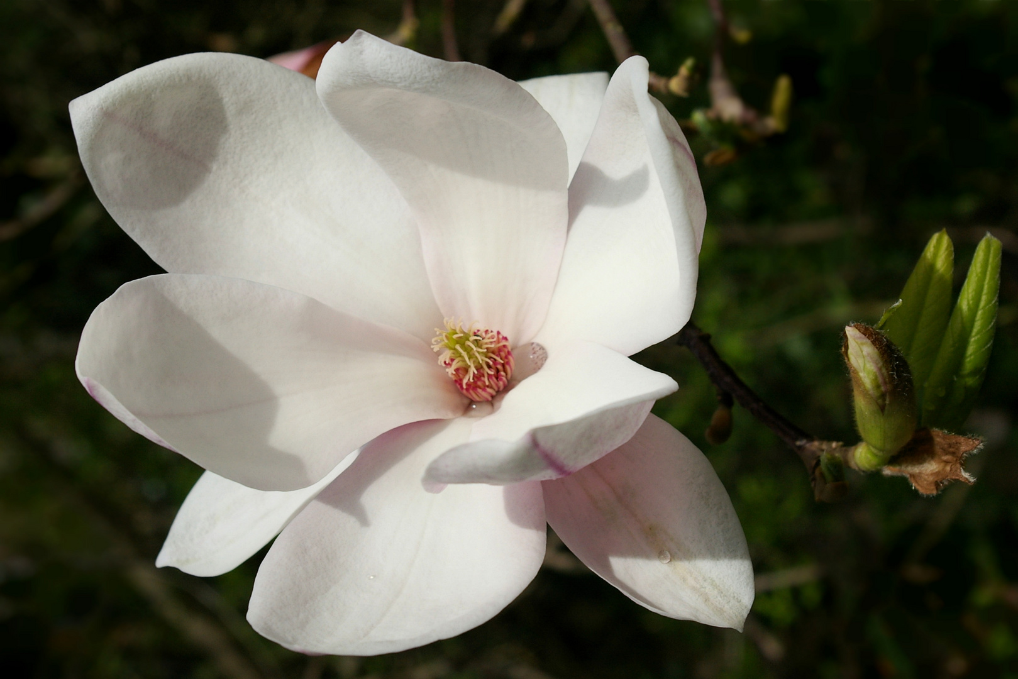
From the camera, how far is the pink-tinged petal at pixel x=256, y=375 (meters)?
0.250 m.
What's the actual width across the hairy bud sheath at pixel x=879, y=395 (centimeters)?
1.1 cm.
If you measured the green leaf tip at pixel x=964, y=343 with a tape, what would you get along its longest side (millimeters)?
36 mm.
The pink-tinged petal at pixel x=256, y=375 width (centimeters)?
3.8 cm.
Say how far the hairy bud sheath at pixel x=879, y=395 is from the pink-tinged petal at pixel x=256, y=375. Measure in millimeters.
116 mm.
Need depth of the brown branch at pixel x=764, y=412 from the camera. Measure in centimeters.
24.8 cm.
